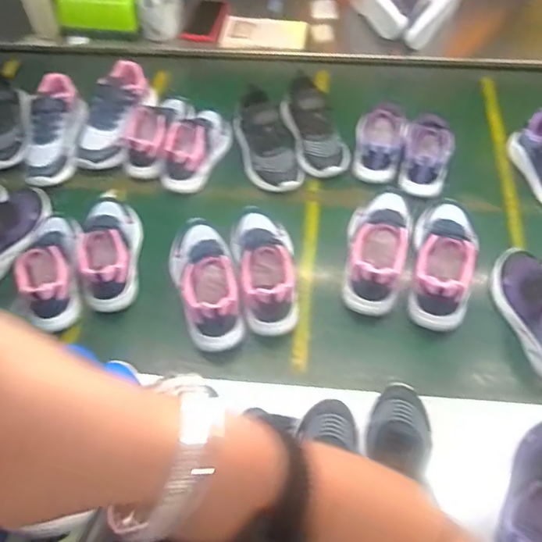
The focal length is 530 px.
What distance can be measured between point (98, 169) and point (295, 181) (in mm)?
380

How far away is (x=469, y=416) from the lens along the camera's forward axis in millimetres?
683

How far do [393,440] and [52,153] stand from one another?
0.770 m

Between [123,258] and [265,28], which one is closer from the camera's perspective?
[123,258]

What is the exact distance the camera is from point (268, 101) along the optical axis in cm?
96.7

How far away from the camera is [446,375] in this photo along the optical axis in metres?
0.811

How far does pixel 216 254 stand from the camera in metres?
0.778

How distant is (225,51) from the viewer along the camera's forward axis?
3.787ft

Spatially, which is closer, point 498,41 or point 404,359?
point 404,359

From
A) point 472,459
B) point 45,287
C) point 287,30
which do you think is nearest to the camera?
point 472,459

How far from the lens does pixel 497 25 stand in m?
1.409

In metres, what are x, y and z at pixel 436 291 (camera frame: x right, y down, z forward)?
(0.231, 0.029, 0.740)

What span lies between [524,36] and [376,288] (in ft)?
3.383

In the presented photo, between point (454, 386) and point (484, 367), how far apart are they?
5.3cm

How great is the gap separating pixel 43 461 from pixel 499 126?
1076mm

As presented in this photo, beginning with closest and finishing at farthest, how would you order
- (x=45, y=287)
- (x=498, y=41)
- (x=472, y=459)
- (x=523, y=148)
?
1. (x=472, y=459)
2. (x=45, y=287)
3. (x=523, y=148)
4. (x=498, y=41)

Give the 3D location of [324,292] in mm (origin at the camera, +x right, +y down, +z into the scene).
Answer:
(85, 34, 845)

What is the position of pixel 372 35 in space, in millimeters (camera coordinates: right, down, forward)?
(225, -521, 1177)

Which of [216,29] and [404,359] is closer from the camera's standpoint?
[404,359]

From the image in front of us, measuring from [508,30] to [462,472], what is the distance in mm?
1226

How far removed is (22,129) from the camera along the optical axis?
1024 mm

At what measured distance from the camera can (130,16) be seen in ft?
3.791

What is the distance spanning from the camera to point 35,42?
1197mm
